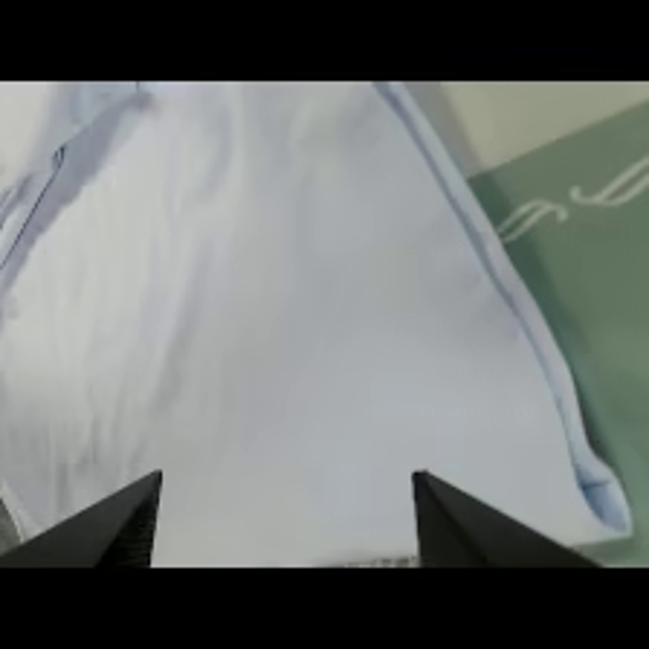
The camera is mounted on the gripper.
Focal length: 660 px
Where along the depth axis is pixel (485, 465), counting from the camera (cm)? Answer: 25
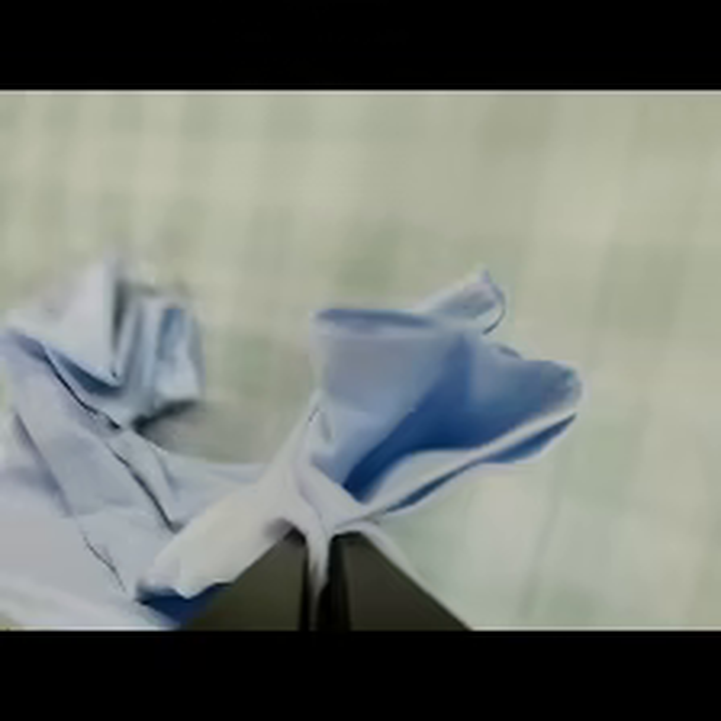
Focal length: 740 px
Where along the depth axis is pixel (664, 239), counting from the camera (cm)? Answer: 37
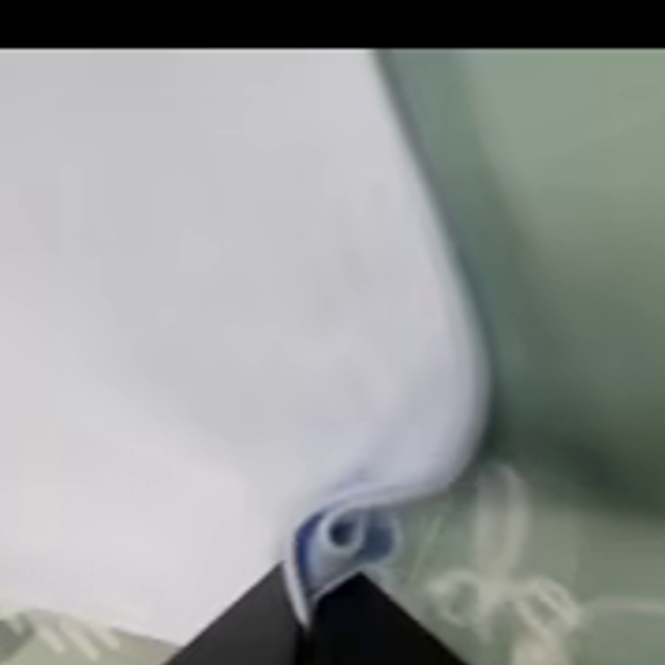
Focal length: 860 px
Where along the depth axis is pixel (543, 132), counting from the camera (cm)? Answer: 12
